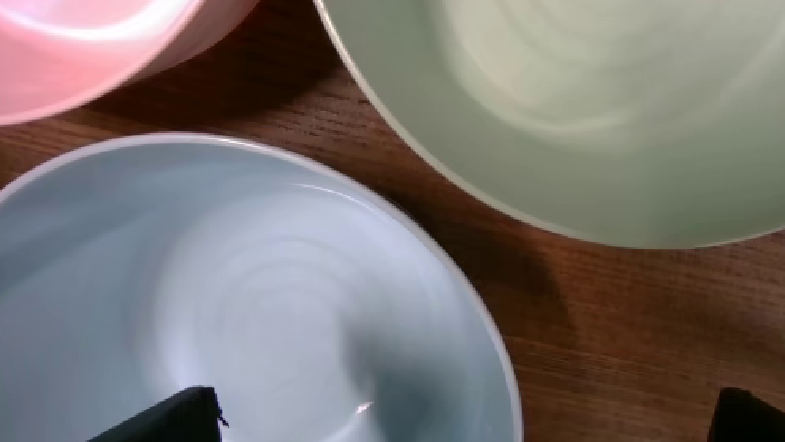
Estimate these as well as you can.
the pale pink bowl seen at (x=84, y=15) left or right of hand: left
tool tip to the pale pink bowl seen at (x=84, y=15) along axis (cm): 6.6
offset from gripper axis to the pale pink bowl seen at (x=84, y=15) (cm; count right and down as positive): (-9.4, -6.5)
